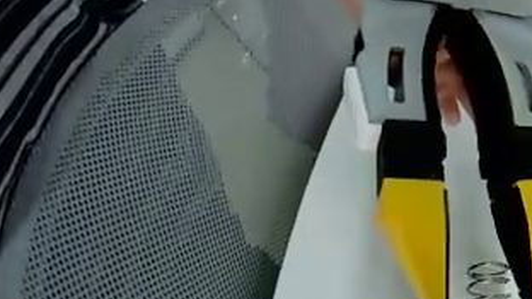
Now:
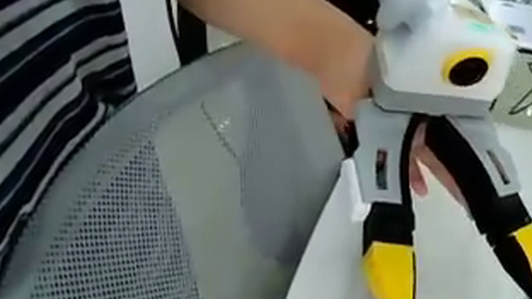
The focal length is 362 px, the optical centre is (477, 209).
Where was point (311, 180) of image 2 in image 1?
[335, 64]
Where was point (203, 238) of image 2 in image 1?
[223, 131]
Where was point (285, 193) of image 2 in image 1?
[308, 79]
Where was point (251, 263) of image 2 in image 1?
[276, 151]
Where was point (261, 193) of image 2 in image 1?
[283, 81]
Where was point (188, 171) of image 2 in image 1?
[202, 68]
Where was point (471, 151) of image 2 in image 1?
moved
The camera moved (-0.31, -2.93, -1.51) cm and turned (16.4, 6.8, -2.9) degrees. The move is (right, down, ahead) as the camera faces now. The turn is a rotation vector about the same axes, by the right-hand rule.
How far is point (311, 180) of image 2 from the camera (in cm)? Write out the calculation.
In image 1: (335, 64)
Lens distortion: too large to triangulate
Depth by eye ~ 35.3 cm
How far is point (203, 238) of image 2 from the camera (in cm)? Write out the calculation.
In image 1: (223, 131)
Lens distortion: too large to triangulate
Depth by eye ~ 21.0 cm
